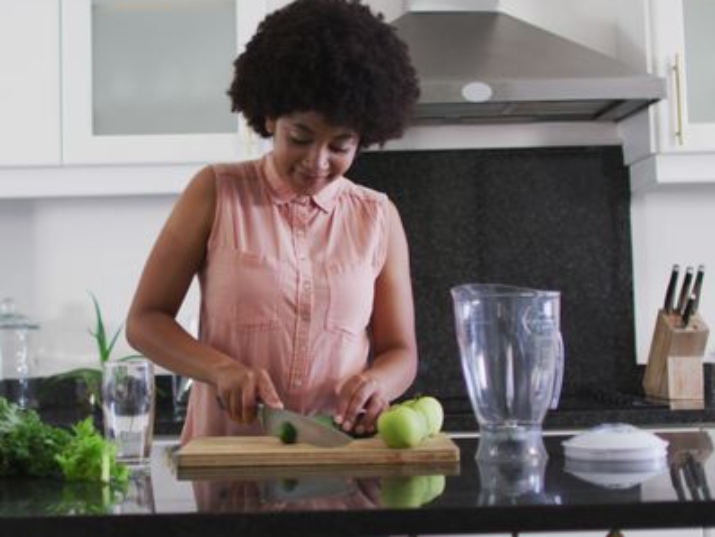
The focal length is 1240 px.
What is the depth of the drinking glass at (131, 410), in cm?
149.4
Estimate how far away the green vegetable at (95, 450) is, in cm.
139.1
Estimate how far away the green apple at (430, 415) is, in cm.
153.1
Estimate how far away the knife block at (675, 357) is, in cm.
299.0
